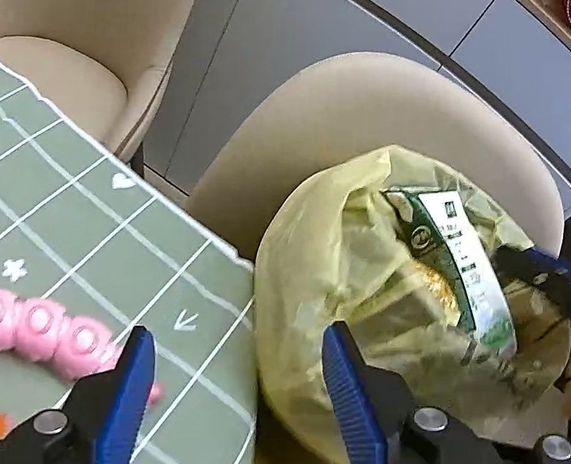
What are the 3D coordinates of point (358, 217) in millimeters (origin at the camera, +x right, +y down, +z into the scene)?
(43, -8, 262)

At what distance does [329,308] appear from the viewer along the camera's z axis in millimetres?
236

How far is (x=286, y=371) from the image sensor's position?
24.1 centimetres

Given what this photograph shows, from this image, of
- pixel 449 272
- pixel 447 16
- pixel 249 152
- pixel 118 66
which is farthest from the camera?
pixel 118 66

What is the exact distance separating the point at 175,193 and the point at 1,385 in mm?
1097

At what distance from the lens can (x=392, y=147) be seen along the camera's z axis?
1.079ft

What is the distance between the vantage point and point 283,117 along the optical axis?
0.338m

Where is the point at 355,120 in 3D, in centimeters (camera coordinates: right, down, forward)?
(5.6, -8.8, 34.3)

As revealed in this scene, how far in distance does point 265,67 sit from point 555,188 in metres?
0.682

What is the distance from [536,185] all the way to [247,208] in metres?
0.289

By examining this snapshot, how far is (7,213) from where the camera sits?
0.237 meters

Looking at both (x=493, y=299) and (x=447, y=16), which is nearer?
(x=493, y=299)

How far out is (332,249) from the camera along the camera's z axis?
9.62 inches

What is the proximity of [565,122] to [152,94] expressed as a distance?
0.784 metres

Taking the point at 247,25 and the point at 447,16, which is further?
the point at 247,25

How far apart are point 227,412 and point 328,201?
136 mm

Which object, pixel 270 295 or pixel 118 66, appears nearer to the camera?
pixel 270 295

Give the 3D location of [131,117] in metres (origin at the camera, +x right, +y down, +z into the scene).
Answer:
(-0.261, -0.199, 0.714)

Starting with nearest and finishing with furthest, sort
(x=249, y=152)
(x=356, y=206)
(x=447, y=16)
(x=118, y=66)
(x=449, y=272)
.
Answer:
(x=356, y=206) → (x=449, y=272) → (x=249, y=152) → (x=447, y=16) → (x=118, y=66)

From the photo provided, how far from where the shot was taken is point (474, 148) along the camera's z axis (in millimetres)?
379

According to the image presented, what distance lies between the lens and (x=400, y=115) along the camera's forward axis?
1.154ft

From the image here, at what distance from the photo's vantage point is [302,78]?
33.5 cm

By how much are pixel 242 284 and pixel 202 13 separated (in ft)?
2.638
